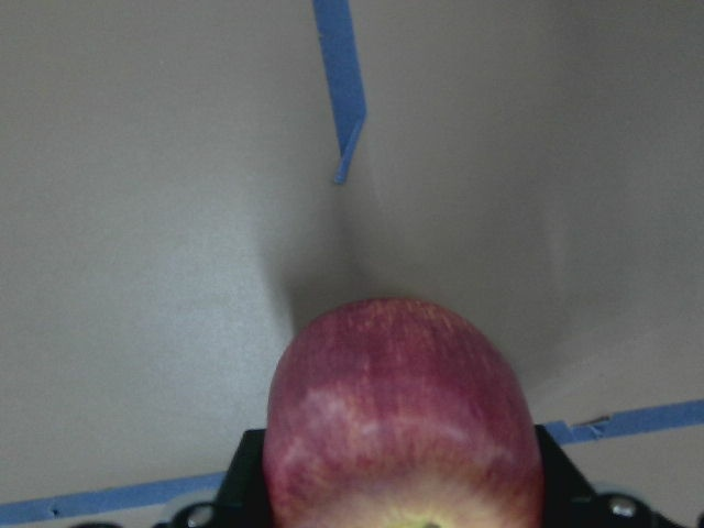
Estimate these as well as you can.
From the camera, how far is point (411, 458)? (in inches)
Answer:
4.2 inches
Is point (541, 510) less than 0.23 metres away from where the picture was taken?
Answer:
yes
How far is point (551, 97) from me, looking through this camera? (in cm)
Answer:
14.6 centimetres
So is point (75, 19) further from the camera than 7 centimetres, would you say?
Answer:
yes
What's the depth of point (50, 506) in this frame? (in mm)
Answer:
193 millimetres
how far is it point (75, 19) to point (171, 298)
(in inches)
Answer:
3.4 inches
